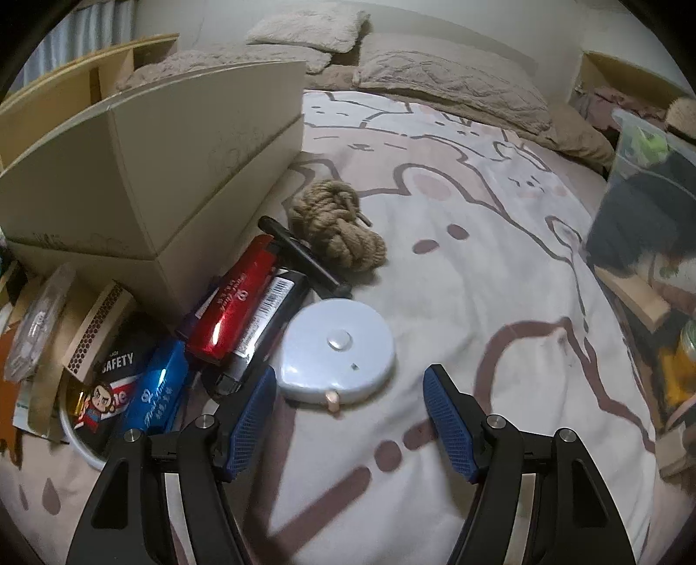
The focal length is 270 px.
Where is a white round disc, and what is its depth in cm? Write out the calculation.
Position in the image: (337, 346)
Edge pixels: (281, 346), (394, 357)
Apparent size = √((394 − 281)² + (357 − 346)²) = 114 px
Real size ≈ 5.1 cm
Distance from the camera = focal length × real size / apparent size = 270 × 5.1 / 114 = 12.1 cm
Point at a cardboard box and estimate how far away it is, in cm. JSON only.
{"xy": [143, 191], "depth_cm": 7.6}
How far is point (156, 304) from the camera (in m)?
0.117
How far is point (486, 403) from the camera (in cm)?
11.5
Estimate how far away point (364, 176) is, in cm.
25.7
